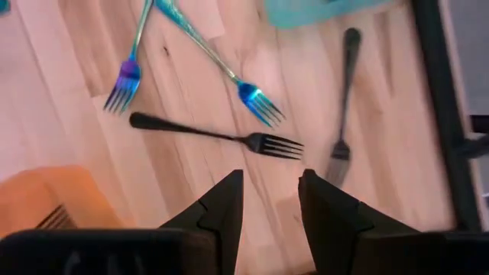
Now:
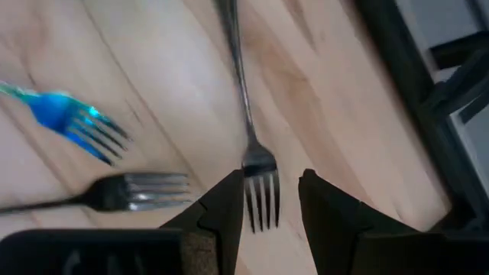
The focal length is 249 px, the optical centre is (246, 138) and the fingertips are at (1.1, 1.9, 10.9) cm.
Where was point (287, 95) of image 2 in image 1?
[368, 119]
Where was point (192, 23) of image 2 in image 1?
[327, 65]
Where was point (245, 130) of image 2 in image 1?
[337, 133]
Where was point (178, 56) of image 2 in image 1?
[314, 82]
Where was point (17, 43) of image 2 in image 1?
[241, 55]
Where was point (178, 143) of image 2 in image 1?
[300, 128]
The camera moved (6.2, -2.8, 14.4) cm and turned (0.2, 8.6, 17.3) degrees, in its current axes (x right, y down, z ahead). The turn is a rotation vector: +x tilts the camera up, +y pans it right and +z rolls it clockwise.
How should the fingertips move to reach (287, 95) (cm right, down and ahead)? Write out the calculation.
Same point in image 1: (368, 119)
Lens distortion: small
Corrected for the turn = (368, 119) rotated by (-0.2, -8.6, -17.3) degrees = (315, 93)
Shift in x = 315 − 287 = 28 px
Pixels from centre = 315 − 246 = 69 px
Depth = (focal length × move right − pixels from centre × move ahead) / shift = (249 × 6.2 − 69 × 14.4) / 28 = (1543.8 − 993.6) / 28 = 550.2 / 28 = 19.7 cm
Right of the camera = (x − centre x) × depth / focal length = (287 − 246) × 19.7 / 249 = 3.2 cm
Down from the camera = (y − centre y) × depth / focal length = (95 − 138) × 19.7 / 249 = -3.4 cm
From the fingertips = (right, down, depth) − fingertips = (3.2, -3.4, 19.7) − (1.1, 1.9, 10.9) = (2.1, -5.3, 8.8) cm
Would closing now pinch that exact spot? no
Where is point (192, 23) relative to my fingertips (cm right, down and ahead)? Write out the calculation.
Same point in image 1: (327, 65)
Lens distortion: small
Corrected for the turn = (327, 65) rotated by (-0.2, -8.6, -17.3) degrees = (264, 53)
Shift in x = 264 − 192 = 72 px
Pixels from centre = 264 − 246 = 18 px
Depth = (focal length × move right − pixels from centre × move ahead) / shift = (249 × 6.2 − 18 × 14.4) / 72 = (1543.8 − 259.2) / 72 = 1284.6 / 72 = 17.8 cm
Right of the camera = (x − centre x) × depth / focal length = (192 − 246) × 17.8 / 249 = -3.9 cm
Down from the camera = (y − centre y) × depth / focal length = (23 − 138) × 17.8 / 249 = -8.2 cm
From the fingertips = (right, down, depth) − fingertips = (-3.9, -8.2, 17.8) − (1.1, 1.9, 10.9) = (-5.0, -10.1, 6.9) cm
Would closing now pinch that exact spot? no
